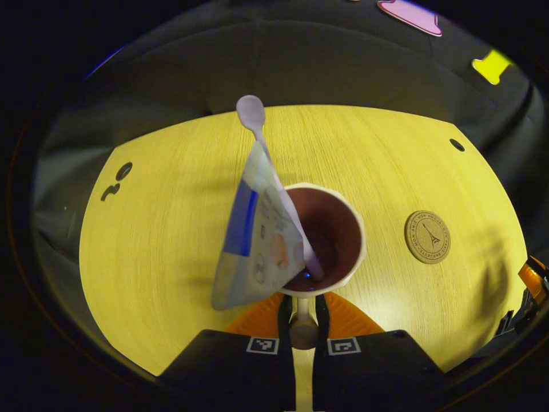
> What is the true 3D distance from the surface at x=397, y=234 to the surface at x=421, y=125 (inches)?
15.2 inches
> Need depth of the surface at x=389, y=89 from the camera. Give it in inches.
10.5 inches
> If I'm looking through this camera, how far away is the surface at x=276, y=129 (inches)?
12.5 inches
> Out of the surface at x=388, y=139 and the surface at x=397, y=234, which one is the farther away?
the surface at x=388, y=139
